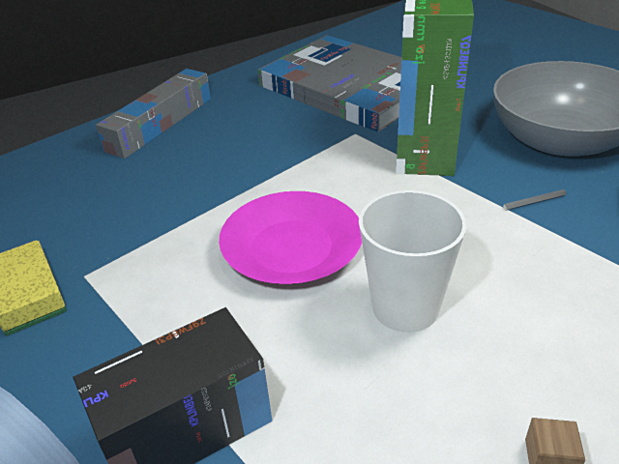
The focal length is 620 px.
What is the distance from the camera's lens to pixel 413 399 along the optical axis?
0.510 m

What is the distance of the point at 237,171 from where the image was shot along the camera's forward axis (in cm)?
78.2

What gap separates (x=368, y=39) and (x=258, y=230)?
544mm

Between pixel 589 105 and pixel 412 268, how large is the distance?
1.548ft

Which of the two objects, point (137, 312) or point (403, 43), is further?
point (403, 43)

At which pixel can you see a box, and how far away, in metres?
(178, 394), 0.425 metres

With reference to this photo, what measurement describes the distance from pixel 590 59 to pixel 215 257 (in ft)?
2.232

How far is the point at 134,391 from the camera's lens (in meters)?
0.429

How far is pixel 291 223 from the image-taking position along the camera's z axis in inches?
27.10

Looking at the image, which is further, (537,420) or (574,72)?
(574,72)

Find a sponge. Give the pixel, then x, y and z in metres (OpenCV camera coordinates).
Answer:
[21, 288], at (-0.280, 0.055, 0.588)

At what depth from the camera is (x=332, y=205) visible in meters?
0.688

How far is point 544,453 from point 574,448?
0.073 feet

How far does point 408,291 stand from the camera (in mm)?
522

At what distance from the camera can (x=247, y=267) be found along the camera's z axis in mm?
621

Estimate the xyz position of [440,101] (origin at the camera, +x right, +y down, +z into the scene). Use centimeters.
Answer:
(14.4, -14.4, 69.0)

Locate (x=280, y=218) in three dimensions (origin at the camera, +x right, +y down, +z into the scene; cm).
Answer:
(-3.3, -1.5, 69.3)

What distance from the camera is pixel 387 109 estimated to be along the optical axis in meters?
0.837
